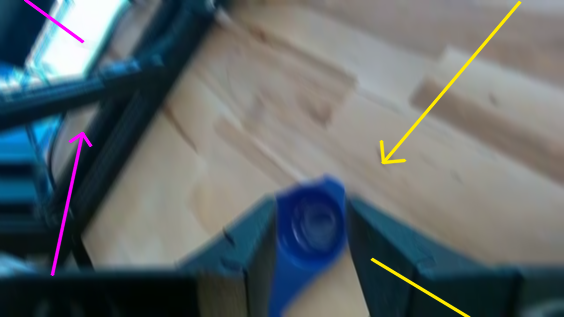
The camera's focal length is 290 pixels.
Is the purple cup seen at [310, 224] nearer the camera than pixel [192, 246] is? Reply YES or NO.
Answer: YES
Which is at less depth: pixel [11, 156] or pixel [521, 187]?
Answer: pixel [521, 187]
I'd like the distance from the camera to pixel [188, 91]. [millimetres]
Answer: 302
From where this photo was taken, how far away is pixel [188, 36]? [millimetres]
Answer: 296
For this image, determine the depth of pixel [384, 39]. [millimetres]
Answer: 208
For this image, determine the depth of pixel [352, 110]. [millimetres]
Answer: 209
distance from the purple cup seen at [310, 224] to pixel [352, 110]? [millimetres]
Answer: 88
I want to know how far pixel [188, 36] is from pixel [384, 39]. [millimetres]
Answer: 200
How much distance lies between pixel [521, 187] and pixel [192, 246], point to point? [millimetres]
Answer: 245
